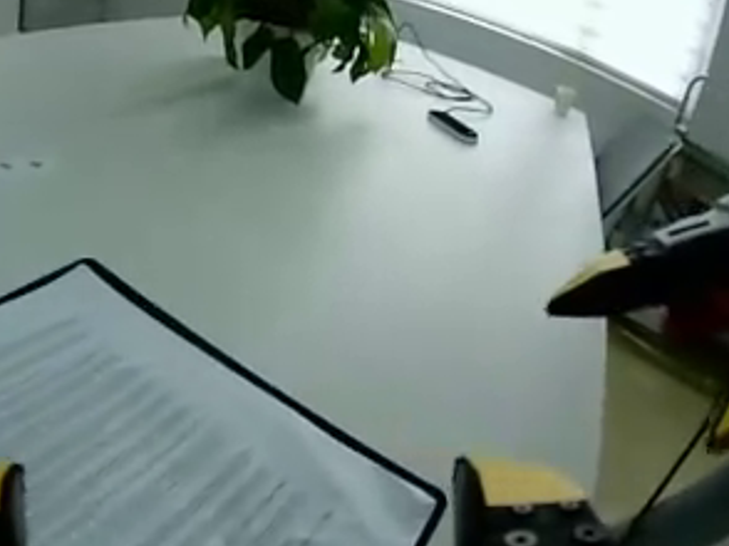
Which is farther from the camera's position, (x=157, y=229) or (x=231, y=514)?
(x=157, y=229)

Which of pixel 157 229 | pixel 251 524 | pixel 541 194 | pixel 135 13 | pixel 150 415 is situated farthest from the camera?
pixel 135 13

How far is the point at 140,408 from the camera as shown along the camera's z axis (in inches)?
10.76

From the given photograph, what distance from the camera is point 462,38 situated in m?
2.161

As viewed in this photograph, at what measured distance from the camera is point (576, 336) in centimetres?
49.8

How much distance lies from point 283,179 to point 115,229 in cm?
22.1

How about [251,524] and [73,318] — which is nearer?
[251,524]

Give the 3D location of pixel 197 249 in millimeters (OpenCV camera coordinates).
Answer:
(-142, -20, 429)

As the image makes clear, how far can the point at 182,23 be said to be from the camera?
4.008 ft

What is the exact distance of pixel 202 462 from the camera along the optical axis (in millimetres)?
259

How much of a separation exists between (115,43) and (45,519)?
3.296 ft

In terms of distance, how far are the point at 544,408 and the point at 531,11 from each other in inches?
85.03

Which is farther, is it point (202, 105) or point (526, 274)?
point (202, 105)

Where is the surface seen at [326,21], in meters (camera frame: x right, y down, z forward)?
(-0.041, -0.345, 0.662)

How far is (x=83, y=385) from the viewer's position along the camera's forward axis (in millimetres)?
270

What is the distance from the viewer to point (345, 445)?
11.89 inches

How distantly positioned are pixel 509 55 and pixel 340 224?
1.950 meters

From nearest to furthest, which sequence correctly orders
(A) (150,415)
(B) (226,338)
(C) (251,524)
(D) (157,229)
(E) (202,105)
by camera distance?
(C) (251,524) < (A) (150,415) < (B) (226,338) < (D) (157,229) < (E) (202,105)

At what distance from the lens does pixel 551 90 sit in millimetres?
2136

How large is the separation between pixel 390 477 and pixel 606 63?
7.550 feet

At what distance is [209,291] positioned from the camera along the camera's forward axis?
0.390m

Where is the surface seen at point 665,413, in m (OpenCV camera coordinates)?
(1.195, 0.546, 1.735)

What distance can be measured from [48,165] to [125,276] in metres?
0.209
